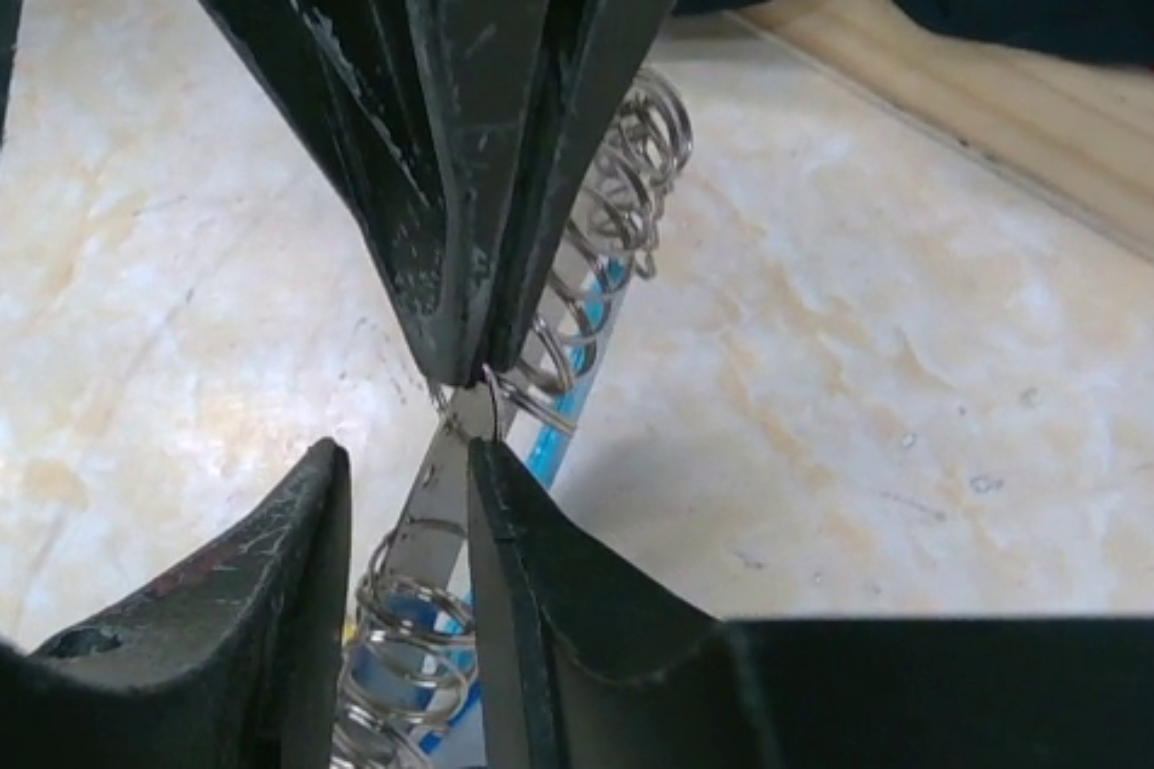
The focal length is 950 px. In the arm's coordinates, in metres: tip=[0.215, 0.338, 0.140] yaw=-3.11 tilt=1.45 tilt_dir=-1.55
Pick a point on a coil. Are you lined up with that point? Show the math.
Coil: pixel (408, 663)
Spot straight below the gripper: (414, 461)
Error right in the image: about 0.000 m
Error up in the image: about -0.023 m
Image right, in the arm's axes = (cos(yaw), sin(yaw)) = (cos(-3.11), sin(-3.11)) = (-1.000, -0.032)
Image up, in the arm's axes = (-sin(yaw), cos(yaw)) = (0.032, -1.000)
Move = error right * image right + error up * image up = 0.000 * (-1.000, -0.032) + (-0.023) * (0.032, -1.000) = (-0.001, 0.023) m
Target = tip + move = (0.215, 0.338) + (-0.001, 0.023) = (0.214, 0.361) m
Distance to move = sqrt((-0.001)^2 + 0.023^2) = 0.023 m
Lined up (within 0.02 m)? 0.023 >= 0.02, so no
